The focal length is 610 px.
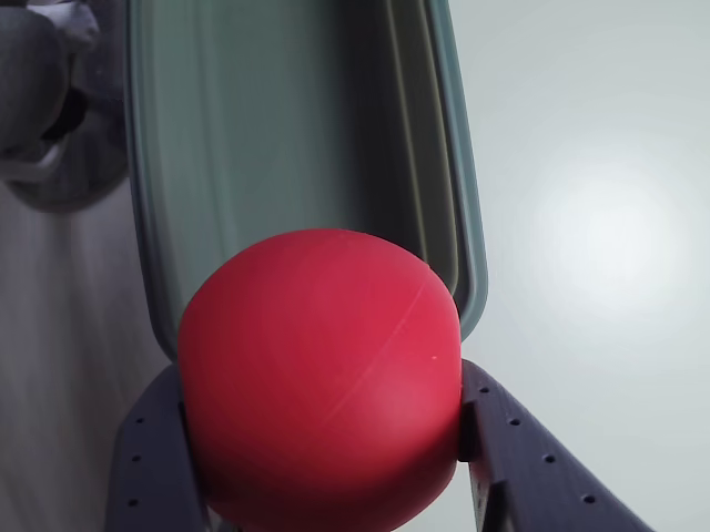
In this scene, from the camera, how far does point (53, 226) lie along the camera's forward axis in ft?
3.875

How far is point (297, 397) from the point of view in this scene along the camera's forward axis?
9.9 centimetres

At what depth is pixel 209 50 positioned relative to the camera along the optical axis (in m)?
0.254

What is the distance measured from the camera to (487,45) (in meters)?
0.271

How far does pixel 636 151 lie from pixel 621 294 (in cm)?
7.0

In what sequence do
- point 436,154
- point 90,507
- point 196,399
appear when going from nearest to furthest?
1. point 196,399
2. point 436,154
3. point 90,507

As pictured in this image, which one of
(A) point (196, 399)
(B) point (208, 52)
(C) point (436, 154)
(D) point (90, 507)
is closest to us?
(A) point (196, 399)

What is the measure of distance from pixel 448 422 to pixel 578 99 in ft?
0.674

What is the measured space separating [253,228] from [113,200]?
1.073m

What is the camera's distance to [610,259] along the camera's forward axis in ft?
0.889

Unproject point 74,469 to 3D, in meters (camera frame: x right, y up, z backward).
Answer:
(-0.792, -0.506, -1.197)

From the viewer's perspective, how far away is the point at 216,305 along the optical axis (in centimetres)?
11.1

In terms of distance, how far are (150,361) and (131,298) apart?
141mm

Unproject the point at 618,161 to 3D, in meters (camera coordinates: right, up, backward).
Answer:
(0.104, 0.048, -0.271)

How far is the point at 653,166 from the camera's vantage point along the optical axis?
0.271 meters

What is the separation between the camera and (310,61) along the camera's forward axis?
0.866 ft

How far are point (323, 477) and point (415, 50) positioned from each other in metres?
0.174

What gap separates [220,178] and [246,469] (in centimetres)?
18.7

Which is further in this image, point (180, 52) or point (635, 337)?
point (635, 337)

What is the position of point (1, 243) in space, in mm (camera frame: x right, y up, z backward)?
(-978, 47, -1183)

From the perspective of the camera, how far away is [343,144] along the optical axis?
0.267m

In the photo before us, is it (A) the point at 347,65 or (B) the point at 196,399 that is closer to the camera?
(B) the point at 196,399

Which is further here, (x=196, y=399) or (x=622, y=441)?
(x=622, y=441)
